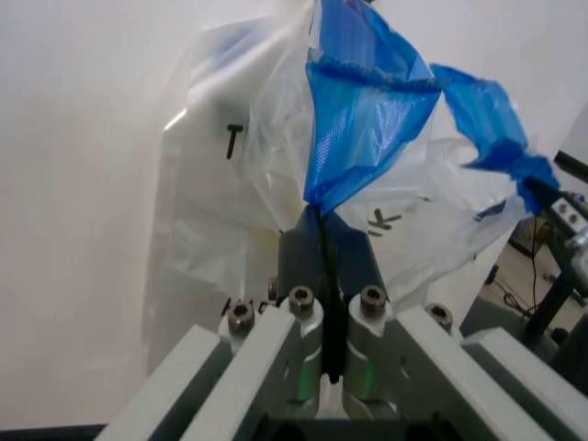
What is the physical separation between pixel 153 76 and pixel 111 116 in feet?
0.168

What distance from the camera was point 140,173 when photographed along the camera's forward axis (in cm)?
32.1

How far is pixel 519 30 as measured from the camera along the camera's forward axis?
409mm

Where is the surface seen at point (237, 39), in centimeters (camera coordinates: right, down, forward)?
(-5.7, -14.0, 30.1)

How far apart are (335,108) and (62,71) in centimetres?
27.8

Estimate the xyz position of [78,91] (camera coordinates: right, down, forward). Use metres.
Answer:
(-0.201, -0.093, 0.276)

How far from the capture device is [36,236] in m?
0.311

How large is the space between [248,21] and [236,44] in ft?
0.069

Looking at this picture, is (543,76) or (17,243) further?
(543,76)

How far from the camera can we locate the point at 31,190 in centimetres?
29.3

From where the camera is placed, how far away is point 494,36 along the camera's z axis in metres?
0.400

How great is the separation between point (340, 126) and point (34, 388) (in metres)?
0.473

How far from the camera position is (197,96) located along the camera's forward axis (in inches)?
11.34

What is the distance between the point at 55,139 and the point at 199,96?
5.61 inches

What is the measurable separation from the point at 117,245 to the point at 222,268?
12.4 cm

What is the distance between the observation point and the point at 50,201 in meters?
0.303

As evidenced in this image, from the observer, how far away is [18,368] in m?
0.360

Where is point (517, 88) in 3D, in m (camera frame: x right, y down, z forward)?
(0.340, -0.153, 0.449)

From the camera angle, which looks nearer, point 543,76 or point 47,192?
point 47,192

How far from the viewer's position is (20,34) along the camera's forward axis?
24.8 centimetres

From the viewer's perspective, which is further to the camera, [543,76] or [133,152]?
[543,76]
